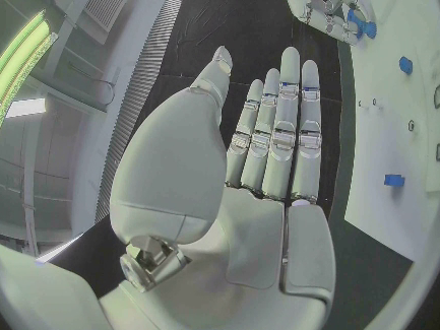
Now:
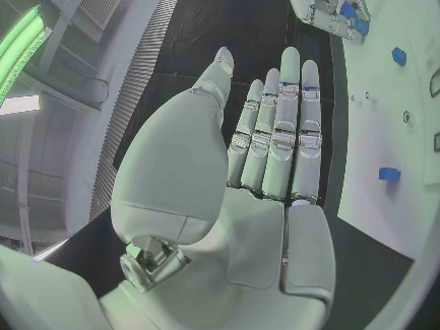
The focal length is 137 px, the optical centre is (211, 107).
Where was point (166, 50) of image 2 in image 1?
[171, 52]
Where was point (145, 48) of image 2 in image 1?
[150, 50]
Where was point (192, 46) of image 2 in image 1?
[197, 47]
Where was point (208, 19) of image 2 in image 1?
[213, 21]
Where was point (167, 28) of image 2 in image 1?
[172, 30]
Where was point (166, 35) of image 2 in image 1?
[171, 36]
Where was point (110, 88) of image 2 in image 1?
[116, 90]
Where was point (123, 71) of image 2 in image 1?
[128, 73]
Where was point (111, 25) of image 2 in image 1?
[116, 28]
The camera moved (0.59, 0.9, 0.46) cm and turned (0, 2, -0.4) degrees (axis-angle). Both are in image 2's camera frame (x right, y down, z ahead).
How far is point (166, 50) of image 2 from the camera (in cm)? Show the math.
Same point in image 1: (171, 52)
Lens distortion: too large to triangulate
Depth by eye: about 113.8 cm
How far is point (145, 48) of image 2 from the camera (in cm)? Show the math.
Same point in image 1: (150, 50)
Lens distortion: too large to triangulate
Depth by eye: about 129.0 cm
